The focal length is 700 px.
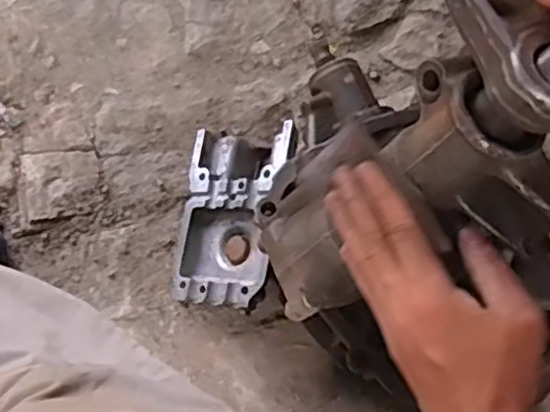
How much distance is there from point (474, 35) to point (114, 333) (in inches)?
16.81

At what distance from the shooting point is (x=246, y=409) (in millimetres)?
777

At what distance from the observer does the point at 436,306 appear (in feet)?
1.251

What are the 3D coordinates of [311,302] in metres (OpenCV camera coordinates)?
(0.026, 0.071, 0.522)

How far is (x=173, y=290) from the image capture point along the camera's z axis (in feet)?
2.678

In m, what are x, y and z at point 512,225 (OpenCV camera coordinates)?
(0.129, 0.011, 0.392)

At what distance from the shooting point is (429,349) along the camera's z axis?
38.1cm

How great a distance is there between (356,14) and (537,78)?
2.226 feet

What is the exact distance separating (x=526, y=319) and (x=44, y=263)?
63.4 centimetres

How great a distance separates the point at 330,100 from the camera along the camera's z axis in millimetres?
543

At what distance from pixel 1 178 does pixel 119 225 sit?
16.7 centimetres

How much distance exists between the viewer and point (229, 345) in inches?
31.88

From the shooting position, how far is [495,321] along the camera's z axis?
0.366 metres

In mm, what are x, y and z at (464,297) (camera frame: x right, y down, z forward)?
(100, 49, 380)

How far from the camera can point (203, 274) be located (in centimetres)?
81.9

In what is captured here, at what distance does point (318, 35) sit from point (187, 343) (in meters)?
0.454

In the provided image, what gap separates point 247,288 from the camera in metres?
0.756

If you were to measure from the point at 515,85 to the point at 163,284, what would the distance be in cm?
58.3
